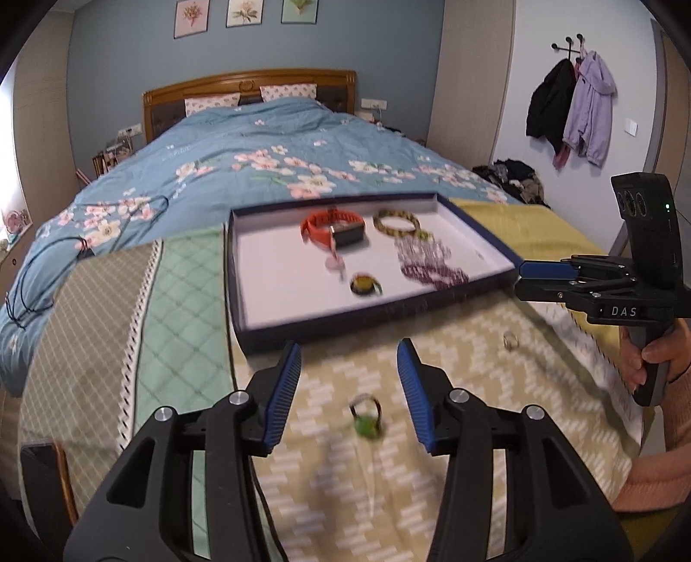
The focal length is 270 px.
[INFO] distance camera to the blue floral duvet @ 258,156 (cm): 71.5
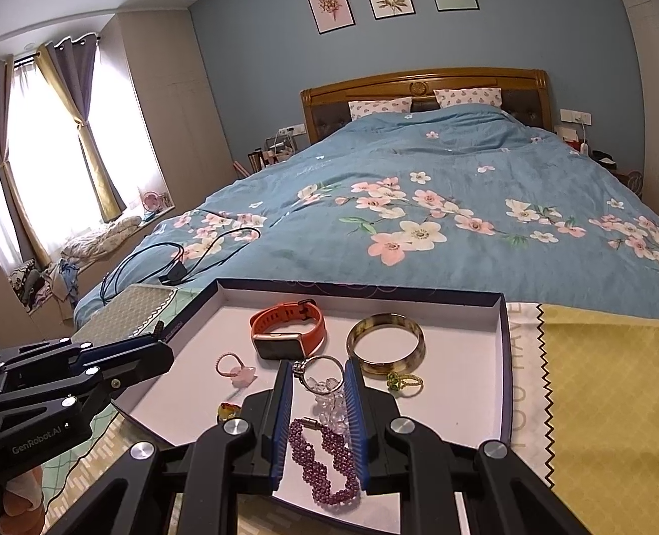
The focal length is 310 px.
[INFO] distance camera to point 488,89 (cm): 150.3
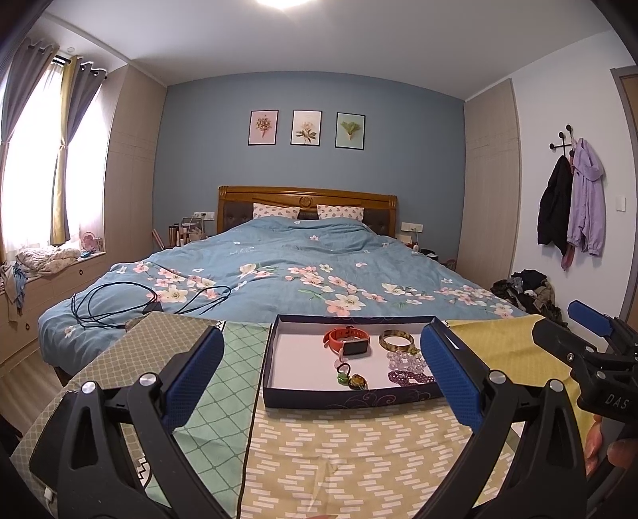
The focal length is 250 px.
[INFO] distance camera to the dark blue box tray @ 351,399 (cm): 23.9
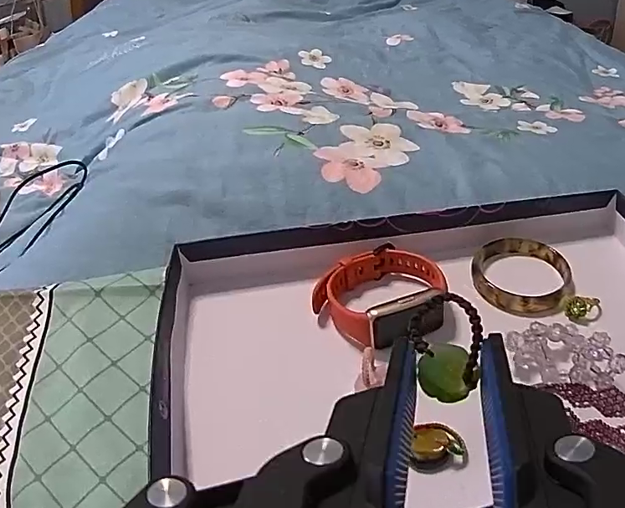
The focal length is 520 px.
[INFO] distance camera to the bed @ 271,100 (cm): 65.9
